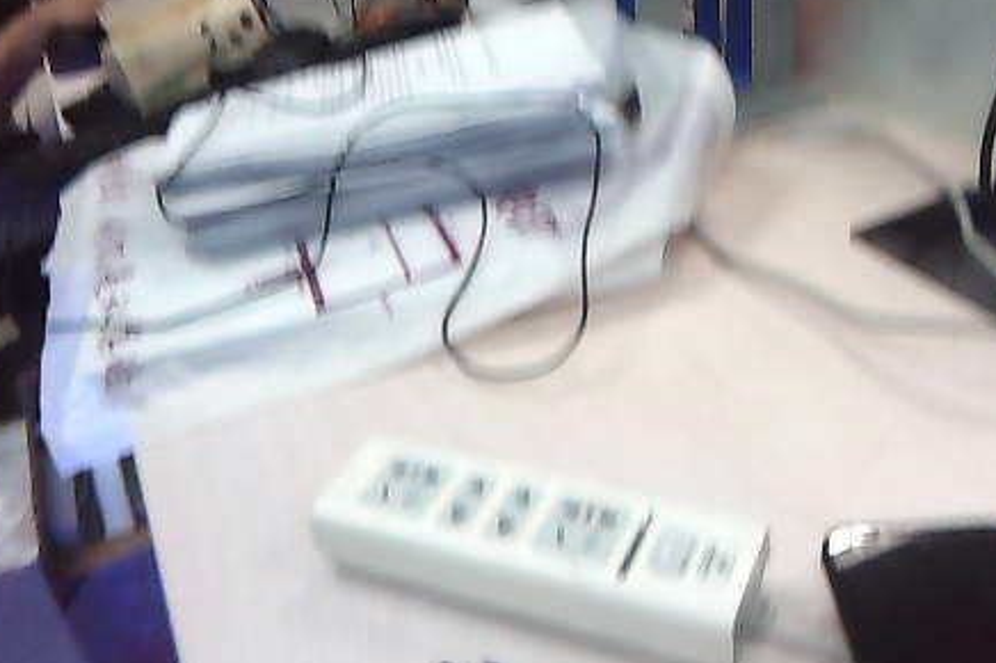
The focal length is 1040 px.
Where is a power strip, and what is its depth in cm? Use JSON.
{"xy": [629, 572], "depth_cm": 41.2}
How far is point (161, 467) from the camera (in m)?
0.560
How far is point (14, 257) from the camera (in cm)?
145.1
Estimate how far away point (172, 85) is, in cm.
97.4
